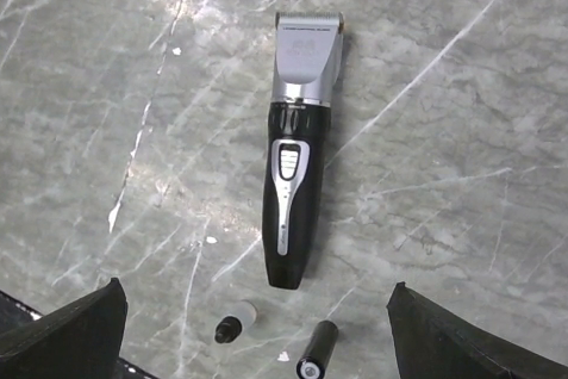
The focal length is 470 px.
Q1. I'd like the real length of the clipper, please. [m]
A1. 0.179

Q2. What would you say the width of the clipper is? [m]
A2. 0.036

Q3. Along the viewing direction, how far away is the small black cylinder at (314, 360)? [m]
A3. 0.290

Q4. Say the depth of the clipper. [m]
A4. 0.291

